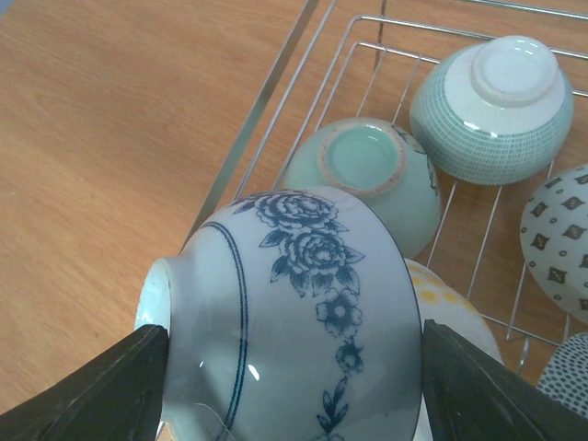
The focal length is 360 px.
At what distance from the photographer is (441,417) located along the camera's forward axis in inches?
3.20

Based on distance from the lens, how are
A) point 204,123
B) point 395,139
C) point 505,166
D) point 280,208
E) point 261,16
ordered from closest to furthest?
point 280,208, point 395,139, point 505,166, point 204,123, point 261,16

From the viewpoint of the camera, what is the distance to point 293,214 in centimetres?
10.7

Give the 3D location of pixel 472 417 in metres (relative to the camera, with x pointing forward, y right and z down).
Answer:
(0.069, 0.034, 0.038)

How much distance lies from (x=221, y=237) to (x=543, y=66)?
0.234 meters

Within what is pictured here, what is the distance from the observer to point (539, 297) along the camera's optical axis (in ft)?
0.859

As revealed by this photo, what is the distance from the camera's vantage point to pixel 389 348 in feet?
0.302

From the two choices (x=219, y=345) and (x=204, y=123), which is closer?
(x=219, y=345)

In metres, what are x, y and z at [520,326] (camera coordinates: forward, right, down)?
(0.258, 0.162, 0.076)

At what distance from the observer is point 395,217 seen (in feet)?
0.731

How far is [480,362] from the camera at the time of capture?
2.73 inches

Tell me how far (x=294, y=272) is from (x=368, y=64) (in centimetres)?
30.6

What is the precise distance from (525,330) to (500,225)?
0.260 ft

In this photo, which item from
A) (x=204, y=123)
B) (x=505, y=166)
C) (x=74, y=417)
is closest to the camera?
(x=74, y=417)

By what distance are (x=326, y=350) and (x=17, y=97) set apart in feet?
1.599

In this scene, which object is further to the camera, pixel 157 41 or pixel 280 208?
pixel 157 41

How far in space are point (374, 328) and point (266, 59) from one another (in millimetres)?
337

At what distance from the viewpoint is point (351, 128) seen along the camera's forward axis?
0.225m

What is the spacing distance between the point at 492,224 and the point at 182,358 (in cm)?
26.7

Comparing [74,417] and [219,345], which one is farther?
[219,345]

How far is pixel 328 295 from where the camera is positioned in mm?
93

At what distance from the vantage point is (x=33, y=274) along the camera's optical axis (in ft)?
1.095

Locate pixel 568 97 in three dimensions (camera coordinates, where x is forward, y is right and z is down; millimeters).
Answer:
(235, 180, -81)
